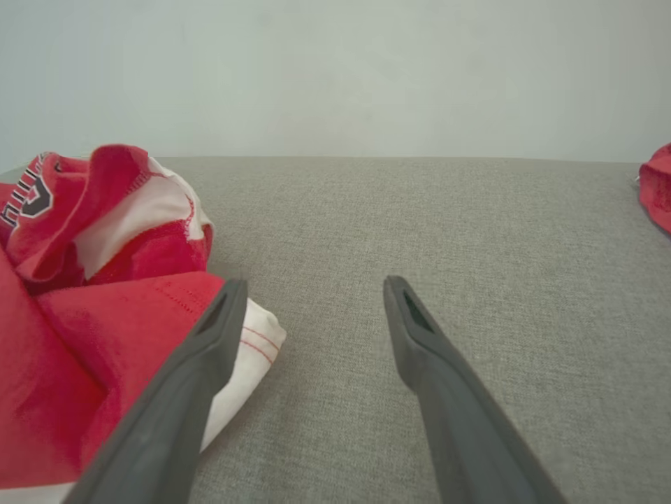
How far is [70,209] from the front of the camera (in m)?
0.150

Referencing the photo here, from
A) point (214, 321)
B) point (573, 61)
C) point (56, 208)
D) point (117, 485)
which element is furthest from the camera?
point (573, 61)

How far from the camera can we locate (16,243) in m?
0.144

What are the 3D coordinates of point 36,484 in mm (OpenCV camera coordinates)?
(-106, 82, 109)

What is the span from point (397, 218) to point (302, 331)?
0.385 feet

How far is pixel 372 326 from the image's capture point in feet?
0.577

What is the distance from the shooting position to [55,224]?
0.147 metres

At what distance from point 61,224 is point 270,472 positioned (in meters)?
0.139

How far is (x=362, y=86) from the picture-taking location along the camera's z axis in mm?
485

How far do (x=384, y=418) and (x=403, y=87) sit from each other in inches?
17.57

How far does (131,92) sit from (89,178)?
1.782 feet

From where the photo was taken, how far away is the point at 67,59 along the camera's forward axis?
56.8 cm

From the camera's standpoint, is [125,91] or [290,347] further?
[125,91]

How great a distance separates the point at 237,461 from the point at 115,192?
13.0 centimetres

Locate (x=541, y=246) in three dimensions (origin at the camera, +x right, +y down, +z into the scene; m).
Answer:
(0.128, -0.004, 0.216)

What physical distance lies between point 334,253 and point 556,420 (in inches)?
5.67

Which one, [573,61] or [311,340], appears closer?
[311,340]

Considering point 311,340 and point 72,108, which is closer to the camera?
point 311,340

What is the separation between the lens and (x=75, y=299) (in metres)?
0.133

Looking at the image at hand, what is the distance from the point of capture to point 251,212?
27.6 centimetres

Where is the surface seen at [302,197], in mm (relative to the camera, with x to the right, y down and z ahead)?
(-28, -46, 293)

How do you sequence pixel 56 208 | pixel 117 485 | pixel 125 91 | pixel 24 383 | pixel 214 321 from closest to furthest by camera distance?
1. pixel 117 485
2. pixel 214 321
3. pixel 24 383
4. pixel 56 208
5. pixel 125 91

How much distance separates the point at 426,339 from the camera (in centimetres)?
8.6
